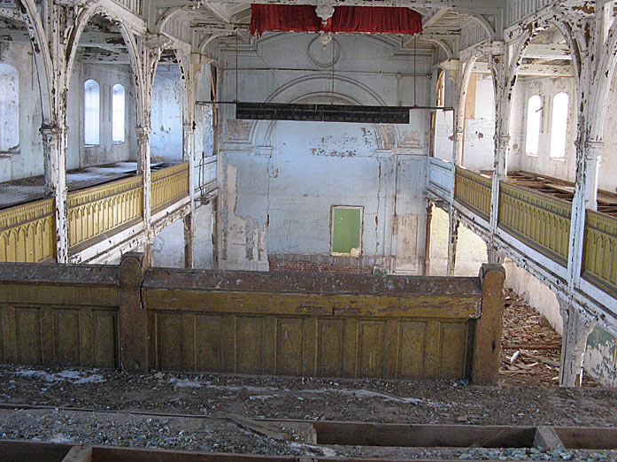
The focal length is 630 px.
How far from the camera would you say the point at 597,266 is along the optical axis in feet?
29.0

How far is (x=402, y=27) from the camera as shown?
52.5ft

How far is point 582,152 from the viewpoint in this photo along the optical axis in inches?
370

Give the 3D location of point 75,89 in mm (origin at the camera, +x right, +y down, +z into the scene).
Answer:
(-7327, -4448, 20182)

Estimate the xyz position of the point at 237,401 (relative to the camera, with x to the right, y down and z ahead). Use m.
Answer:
(-0.59, 1.43, 5.33)

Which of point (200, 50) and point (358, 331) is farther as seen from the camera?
point (200, 50)

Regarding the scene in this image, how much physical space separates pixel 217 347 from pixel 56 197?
5142 mm

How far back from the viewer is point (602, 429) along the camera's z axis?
4.61 m

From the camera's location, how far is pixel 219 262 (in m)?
23.4

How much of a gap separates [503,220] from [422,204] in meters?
9.41

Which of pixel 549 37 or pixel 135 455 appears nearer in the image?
pixel 135 455

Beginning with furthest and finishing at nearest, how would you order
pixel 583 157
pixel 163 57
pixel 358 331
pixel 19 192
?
pixel 163 57 > pixel 19 192 > pixel 583 157 > pixel 358 331

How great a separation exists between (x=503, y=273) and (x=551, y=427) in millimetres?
1417

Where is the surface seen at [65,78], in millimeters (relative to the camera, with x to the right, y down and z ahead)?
(-3745, -2360, 9905)

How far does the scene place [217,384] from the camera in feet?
18.8

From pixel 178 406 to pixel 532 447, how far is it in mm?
2780

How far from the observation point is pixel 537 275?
11.0 m

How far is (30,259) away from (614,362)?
1262 cm

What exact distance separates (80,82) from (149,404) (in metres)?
17.6

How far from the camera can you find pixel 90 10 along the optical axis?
10311mm

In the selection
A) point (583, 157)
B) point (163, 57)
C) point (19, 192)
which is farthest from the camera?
point (163, 57)

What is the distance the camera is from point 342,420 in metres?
4.92

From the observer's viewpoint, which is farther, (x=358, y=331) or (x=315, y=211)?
(x=315, y=211)
